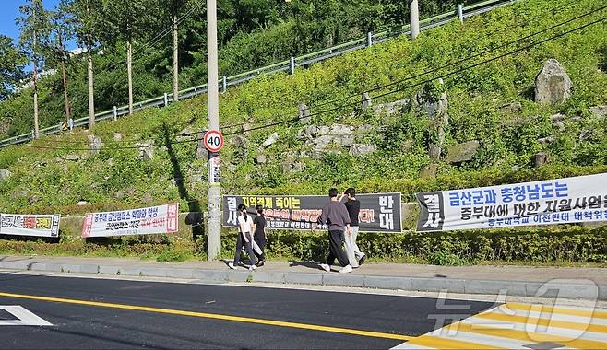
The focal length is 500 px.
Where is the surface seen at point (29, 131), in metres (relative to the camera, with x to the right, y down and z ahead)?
(-28.63, -4.59, 52.78)

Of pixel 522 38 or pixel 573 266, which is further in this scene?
pixel 522 38

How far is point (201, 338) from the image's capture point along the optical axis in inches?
248

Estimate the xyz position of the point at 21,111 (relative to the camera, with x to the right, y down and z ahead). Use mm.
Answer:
(-32945, -7387, 58938)

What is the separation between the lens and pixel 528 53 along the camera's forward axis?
20.8 m

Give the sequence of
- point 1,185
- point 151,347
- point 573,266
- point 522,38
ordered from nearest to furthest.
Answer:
1. point 151,347
2. point 573,266
3. point 522,38
4. point 1,185

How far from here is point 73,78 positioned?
169 feet

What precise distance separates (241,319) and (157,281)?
583 centimetres

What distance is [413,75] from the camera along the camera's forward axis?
2303cm

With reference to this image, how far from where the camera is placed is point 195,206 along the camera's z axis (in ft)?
57.6

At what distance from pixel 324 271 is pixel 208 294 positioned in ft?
8.86

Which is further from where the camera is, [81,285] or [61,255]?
[61,255]

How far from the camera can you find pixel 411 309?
746 centimetres

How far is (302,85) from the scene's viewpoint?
2817 cm

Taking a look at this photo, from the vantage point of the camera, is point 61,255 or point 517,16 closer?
point 61,255

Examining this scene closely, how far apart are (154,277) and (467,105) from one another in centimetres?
1296

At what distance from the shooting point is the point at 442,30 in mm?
26125

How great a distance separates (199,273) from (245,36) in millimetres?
37951

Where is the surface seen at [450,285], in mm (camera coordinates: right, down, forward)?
(2570, 1941, 8805)

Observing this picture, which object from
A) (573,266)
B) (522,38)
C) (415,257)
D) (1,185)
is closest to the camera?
(573,266)

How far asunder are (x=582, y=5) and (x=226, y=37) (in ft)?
114

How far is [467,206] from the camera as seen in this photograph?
34.9ft

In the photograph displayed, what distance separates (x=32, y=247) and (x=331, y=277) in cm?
1653
